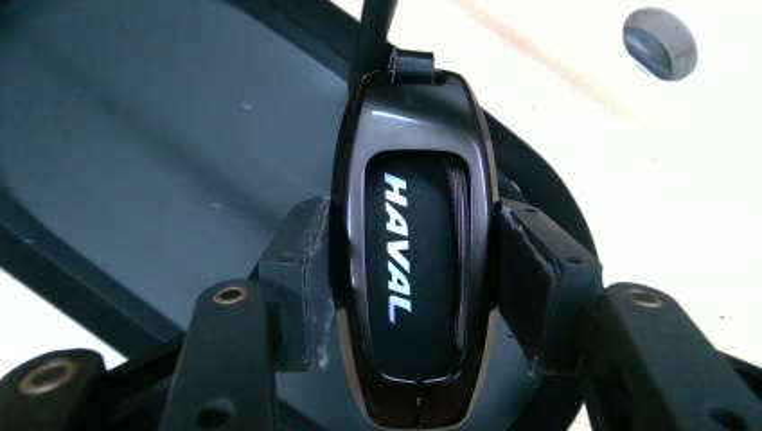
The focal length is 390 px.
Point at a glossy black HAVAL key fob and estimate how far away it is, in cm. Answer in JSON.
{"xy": [414, 169], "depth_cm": 8.5}
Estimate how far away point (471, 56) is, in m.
0.204
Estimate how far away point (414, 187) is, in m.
0.085
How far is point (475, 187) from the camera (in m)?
0.083
